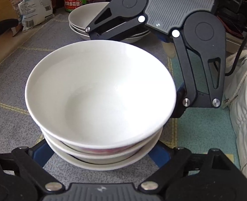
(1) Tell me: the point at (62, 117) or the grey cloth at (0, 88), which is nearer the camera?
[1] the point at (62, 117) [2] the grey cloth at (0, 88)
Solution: 1
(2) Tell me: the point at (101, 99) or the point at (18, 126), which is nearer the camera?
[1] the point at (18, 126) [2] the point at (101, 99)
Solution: 2
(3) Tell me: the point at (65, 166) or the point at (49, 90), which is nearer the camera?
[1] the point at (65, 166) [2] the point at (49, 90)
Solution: 2
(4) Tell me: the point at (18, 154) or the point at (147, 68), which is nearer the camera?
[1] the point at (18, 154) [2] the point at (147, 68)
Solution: 1
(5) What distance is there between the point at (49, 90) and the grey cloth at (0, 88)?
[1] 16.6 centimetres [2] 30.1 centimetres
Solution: 1
